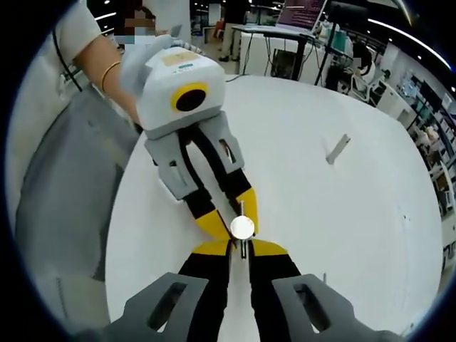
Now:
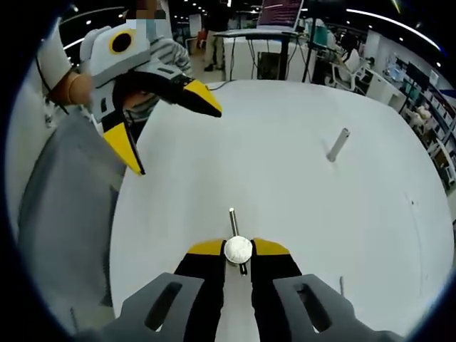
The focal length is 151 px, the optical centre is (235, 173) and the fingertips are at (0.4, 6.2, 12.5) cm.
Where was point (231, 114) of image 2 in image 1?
[241, 106]
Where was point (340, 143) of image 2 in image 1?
[340, 147]
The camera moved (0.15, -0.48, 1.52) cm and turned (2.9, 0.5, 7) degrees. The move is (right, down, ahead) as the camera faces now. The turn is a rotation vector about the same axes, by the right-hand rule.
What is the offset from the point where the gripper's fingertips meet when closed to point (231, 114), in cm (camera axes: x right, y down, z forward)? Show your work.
In image 1: (241, 106)
Lens distortion: small
With the camera's turn undone = (241, 106) rotated by (-2.9, -0.5, -7) degrees = (232, 115)
Disparity in x = 232 - 231 = 1 px, too small to triangulate
Depth by eye ≈ 29.2 cm
Right of the camera ≈ -1.0 cm
Down from the camera ≈ -12.1 cm
From the fingertips = (right, down, depth) - fingertips = (-1.0, -12.1, 29.2) - (0.4, 6.2, 12.5) = (-1.4, -18.3, 16.7) cm
Between the fingers? no
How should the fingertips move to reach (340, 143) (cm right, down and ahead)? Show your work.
In image 1: (340, 147)
Lens distortion: too large to triangulate
Depth by eye ≈ 18.6 cm
Right of the camera ≈ 15.9 cm
Down from the camera ≈ -4.6 cm
From the fingertips = (right, down, depth) - fingertips = (15.9, -4.6, 18.6) - (0.4, 6.2, 12.5) = (15.5, -10.8, 6.1) cm
Between the fingers? no
